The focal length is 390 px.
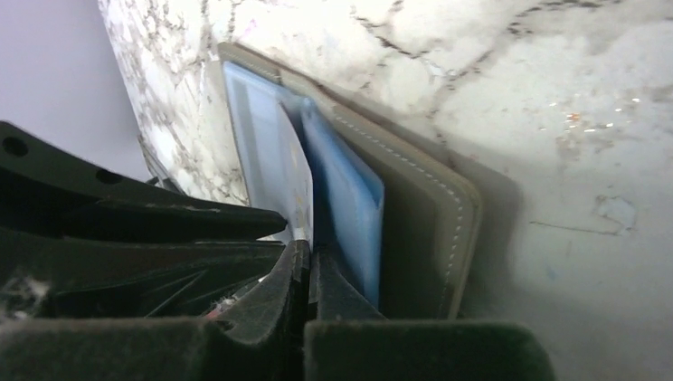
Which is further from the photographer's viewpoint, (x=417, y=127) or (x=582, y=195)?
(x=417, y=127)

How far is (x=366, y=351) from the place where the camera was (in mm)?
31

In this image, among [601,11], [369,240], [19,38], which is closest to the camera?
[601,11]

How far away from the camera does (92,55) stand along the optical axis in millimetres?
618

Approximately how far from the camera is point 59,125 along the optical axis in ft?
2.055

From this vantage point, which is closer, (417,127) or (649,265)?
(649,265)

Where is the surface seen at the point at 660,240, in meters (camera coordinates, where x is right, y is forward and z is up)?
(0.055, 0.067, -0.008)

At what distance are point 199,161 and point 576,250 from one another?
1.049ft

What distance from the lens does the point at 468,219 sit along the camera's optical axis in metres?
0.095

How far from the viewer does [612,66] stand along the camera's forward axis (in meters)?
0.064

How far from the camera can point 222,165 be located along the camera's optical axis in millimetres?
285

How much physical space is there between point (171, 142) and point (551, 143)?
0.432m

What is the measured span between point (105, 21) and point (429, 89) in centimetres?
63.3

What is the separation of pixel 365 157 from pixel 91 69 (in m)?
0.673

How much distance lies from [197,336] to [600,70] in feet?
0.238

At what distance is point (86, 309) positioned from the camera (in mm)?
137

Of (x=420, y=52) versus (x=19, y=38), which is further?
(x=19, y=38)

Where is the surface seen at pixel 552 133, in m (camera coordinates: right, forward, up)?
(0.041, 0.076, 0.011)

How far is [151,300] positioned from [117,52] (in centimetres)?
55.0

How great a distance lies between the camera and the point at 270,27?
6.15 inches

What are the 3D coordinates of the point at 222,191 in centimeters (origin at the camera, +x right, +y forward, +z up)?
(-9.1, 31.3, -0.1)

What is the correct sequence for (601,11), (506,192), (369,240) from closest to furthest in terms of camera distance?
(601,11), (506,192), (369,240)

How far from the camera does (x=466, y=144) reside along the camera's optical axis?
0.310ft
